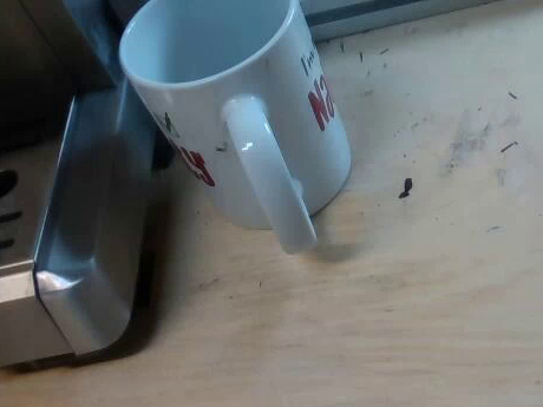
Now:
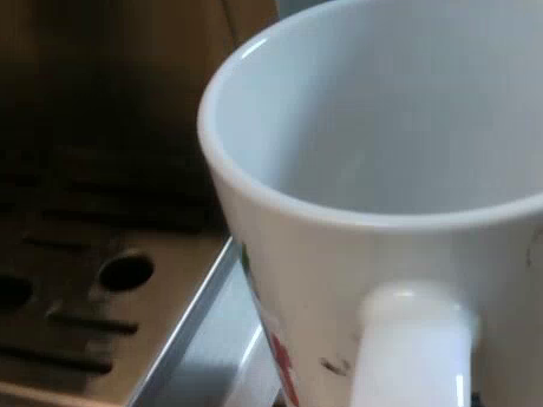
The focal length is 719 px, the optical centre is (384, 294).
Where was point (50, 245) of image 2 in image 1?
out of view
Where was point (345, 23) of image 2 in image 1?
out of view
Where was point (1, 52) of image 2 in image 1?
out of view
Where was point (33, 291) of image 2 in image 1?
out of view
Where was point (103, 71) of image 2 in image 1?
out of view
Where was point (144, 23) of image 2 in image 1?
out of view
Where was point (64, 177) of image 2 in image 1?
out of view
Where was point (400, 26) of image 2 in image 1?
out of view
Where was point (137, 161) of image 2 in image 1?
out of view
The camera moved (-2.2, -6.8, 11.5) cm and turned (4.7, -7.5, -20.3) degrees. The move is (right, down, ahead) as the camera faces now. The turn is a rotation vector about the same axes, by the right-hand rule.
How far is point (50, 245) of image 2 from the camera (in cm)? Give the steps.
Match in image 1: out of view, so can't triangulate
Depth by eye ~ 26.8 cm
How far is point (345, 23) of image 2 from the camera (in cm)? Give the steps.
Match in image 1: out of view, so can't triangulate
Depth by eye ~ 15.6 cm
